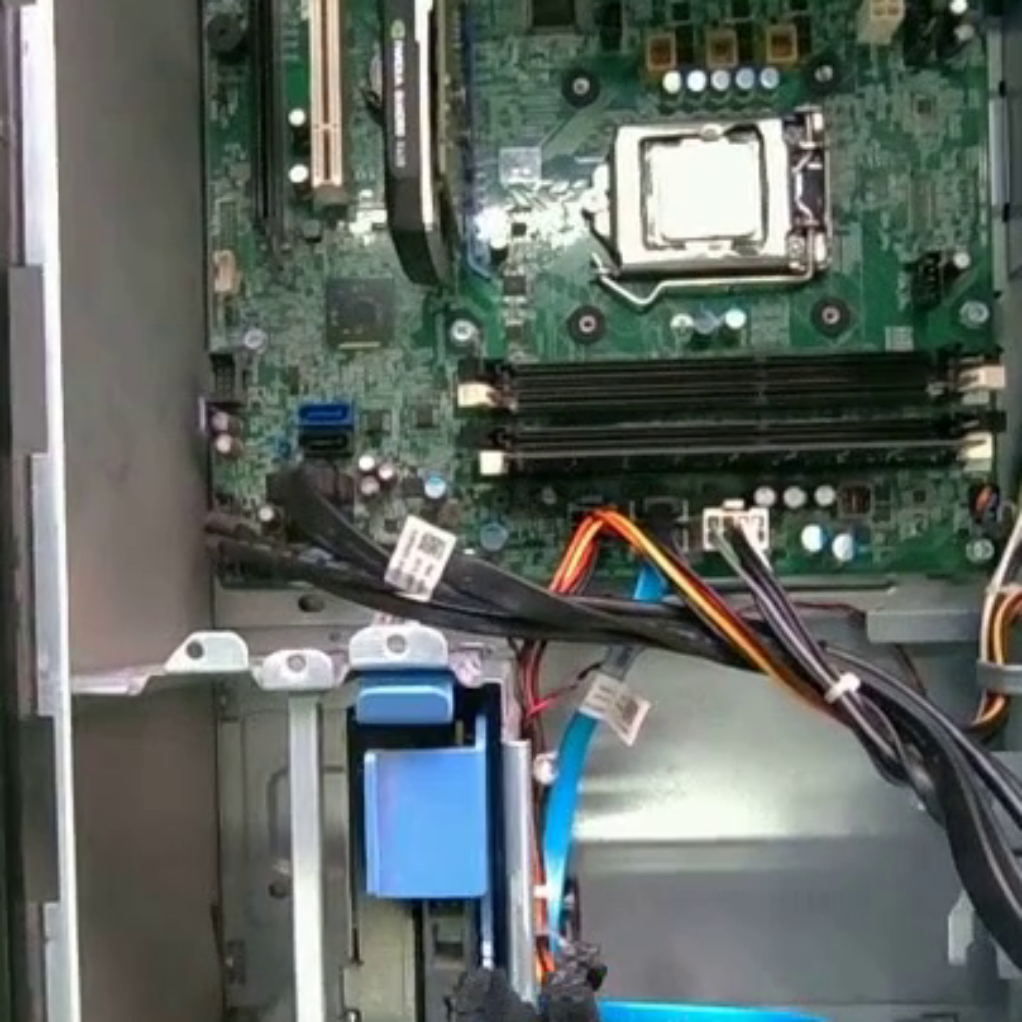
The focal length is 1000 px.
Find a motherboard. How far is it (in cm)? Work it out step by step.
Pixel: (552, 259)
Endpoints: (211, 288), (992, 288)
Size in the image = 992 - 211 = 781 px
True size ≈ 24.2 cm
Distance = focal length * true size / size in the image = 1000 * 24.2 / 781 = 31.0 cm
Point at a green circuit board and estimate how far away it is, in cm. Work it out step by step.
Pixel: (317, 317)
Endpoints: (211, 288), (992, 288)
Size in the image = 992 - 211 = 781 px
True size ≈ 24.2 cm
Distance = focal length * true size / size in the image = 1000 * 24.2 / 781 = 31.0 cm
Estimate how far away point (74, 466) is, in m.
0.21
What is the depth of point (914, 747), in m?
0.25
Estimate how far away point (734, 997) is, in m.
0.33
